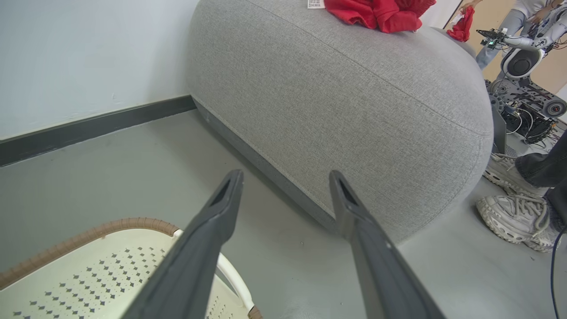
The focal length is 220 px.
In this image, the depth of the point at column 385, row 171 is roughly 28 cm.
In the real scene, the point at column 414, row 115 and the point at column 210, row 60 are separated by 35 cm, point to point.
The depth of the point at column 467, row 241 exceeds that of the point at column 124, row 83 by 16 cm.
